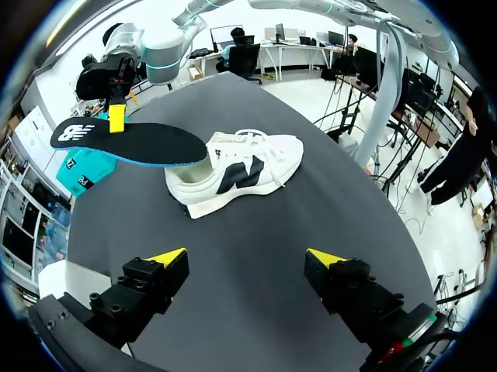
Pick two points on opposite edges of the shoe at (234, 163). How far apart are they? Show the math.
Actual size ≈ 12.1 cm
Endpoints: (224, 133), (245, 194)
Size in the image = √((245 - 224)² + (194 - 133)²) = 65 px
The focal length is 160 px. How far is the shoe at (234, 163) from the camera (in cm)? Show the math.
Distance = focal length × actual size / size in the image = 160 × 12.1 / 65 = 29.8 cm
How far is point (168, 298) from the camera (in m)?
0.068
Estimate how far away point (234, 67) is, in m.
1.923
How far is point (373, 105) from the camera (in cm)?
193.6
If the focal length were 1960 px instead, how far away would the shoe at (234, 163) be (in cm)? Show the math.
Distance = focal length × actual size / size in the image = 1960 × 12.1 / 65 = 364.9 cm
